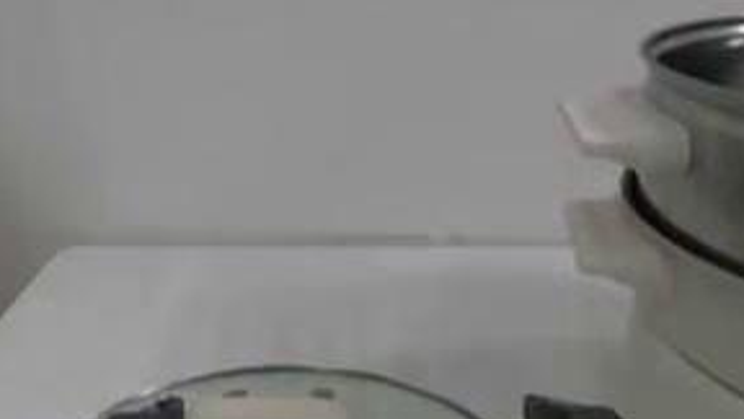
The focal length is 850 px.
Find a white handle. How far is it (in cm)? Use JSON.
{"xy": [623, 130], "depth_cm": 38.1}
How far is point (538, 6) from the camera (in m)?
0.68
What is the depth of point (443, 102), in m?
0.71
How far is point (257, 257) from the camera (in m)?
0.74
